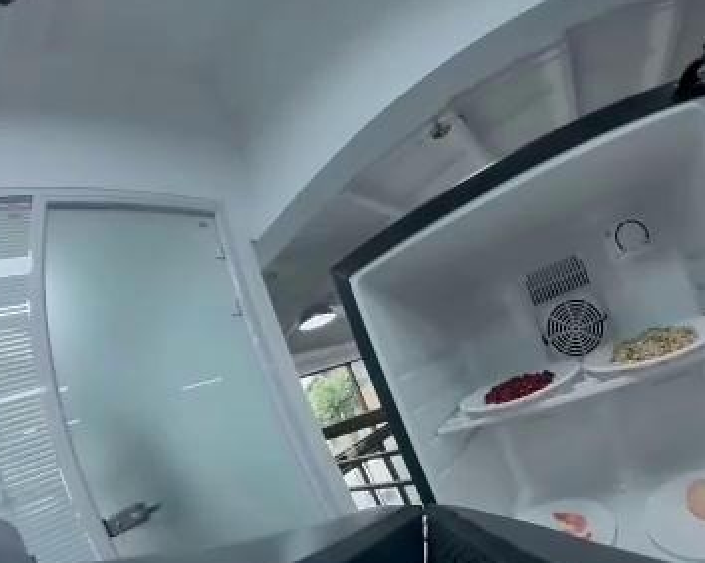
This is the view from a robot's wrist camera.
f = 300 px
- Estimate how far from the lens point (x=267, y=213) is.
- 182.9 cm.
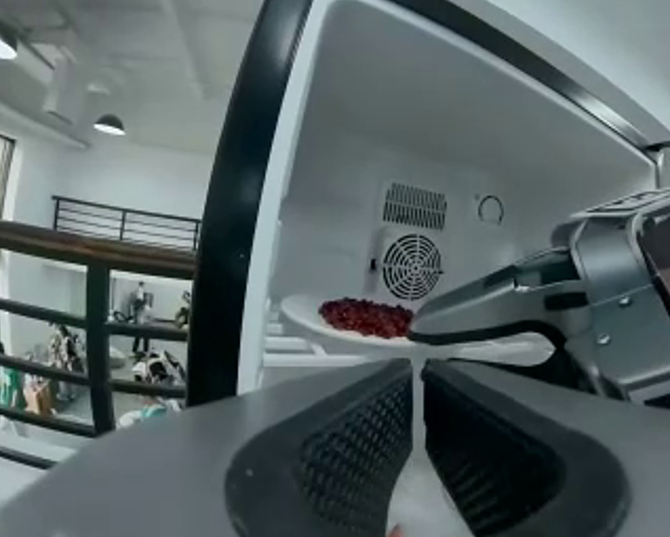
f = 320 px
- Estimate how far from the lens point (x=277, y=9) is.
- 11.6 cm.
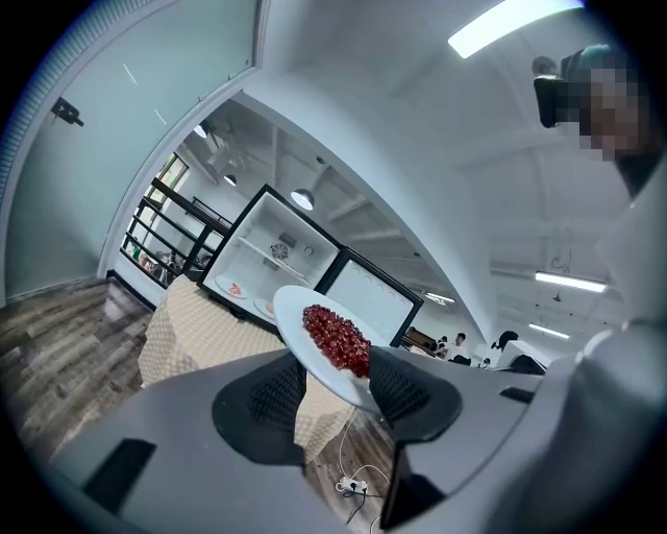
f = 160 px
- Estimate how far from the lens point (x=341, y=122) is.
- 135.9 cm.
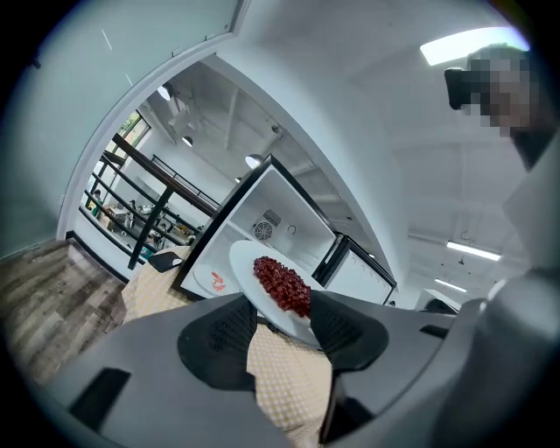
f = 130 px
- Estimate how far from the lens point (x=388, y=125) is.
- 174.4 cm.
